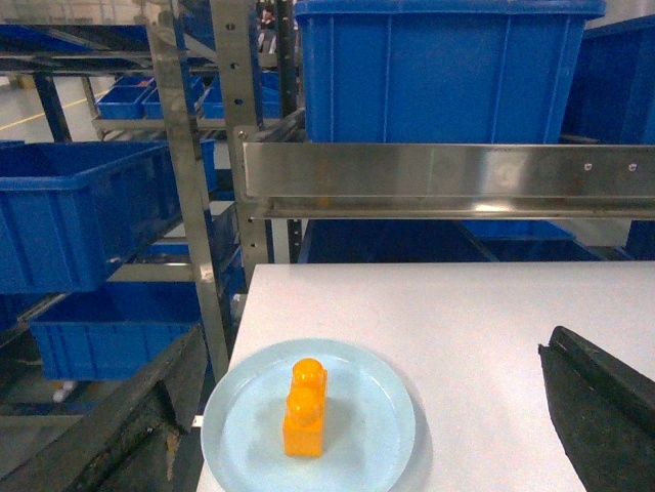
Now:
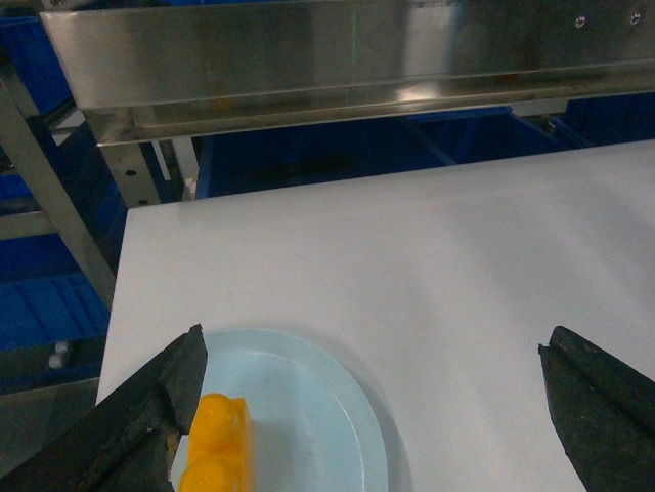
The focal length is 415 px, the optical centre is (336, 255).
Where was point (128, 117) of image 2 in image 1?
[268, 205]
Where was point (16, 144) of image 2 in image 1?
[192, 216]
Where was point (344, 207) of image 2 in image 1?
[406, 281]
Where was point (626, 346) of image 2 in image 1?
hidden
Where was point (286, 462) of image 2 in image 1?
[346, 423]
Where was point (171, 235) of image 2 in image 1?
[281, 284]
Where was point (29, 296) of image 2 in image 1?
[149, 337]
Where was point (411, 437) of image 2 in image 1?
[436, 426]
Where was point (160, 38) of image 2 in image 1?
[303, 159]
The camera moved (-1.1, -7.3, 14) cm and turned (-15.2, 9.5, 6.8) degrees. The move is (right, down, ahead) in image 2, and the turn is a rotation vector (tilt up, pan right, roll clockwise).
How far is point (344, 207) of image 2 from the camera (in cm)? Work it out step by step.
In image 1: (406, 281)
Lens distortion: small
Corrected for the turn = (406, 281) rotated by (15.2, -9.5, -6.8) degrees = (333, 166)
Parallax in y = 166 − 207 = -41 px
Pixels from centre = 166 − 255 = -89 px
Depth = (focal length × move down − pixels from centre × move ahead) / parallax = (415 × (-7.3) − (-89) × 14) / (-41) = (-3029.5 − (-1246)) / (-41) = -1783.5 / (-41) = 43.5 cm
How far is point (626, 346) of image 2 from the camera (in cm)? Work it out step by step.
In image 1: hidden, so can't triangulate
Depth by eye ≈ 31.5 cm
